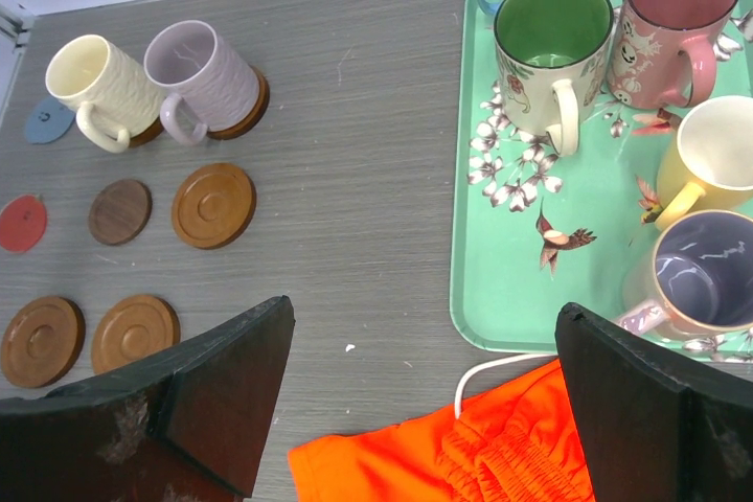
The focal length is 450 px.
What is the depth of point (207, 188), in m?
0.552
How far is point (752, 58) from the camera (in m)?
0.456
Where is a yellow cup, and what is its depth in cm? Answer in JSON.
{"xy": [733, 145], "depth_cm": 38.1}
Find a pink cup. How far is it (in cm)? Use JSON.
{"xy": [668, 30], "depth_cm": 35.9}
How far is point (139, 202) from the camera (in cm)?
57.1
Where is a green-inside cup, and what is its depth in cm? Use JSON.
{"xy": [551, 31], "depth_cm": 45.0}
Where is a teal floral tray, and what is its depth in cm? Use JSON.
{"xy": [518, 277], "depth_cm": 45.1}
